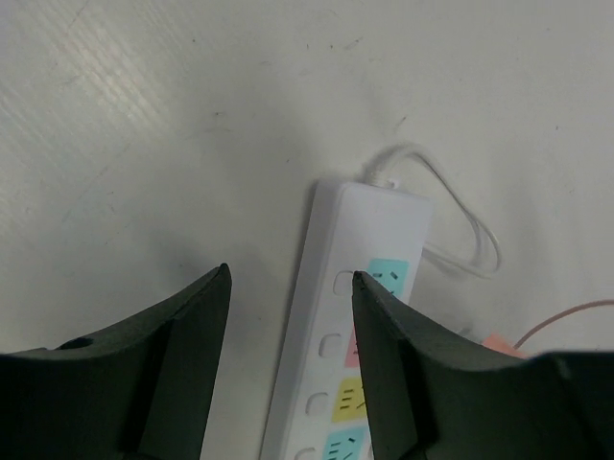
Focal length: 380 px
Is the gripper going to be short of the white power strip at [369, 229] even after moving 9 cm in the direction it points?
no
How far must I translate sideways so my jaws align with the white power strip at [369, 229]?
right by 4.4 cm
